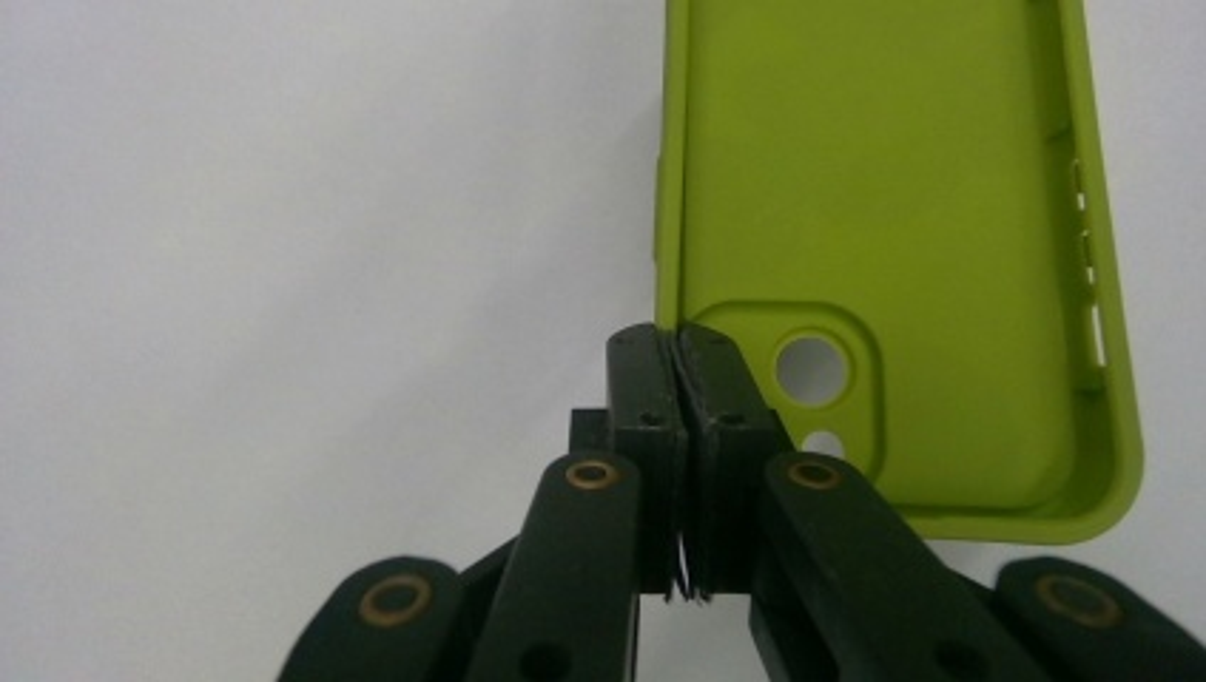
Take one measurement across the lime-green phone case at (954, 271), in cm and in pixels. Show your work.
Real span ≈ 6.8 cm
Edges: (658, 271), (1116, 271)
Span in the image = 1116 − 658 = 458 px
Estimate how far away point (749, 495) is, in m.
0.076
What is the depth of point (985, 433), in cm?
9.7
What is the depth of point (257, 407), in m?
0.179
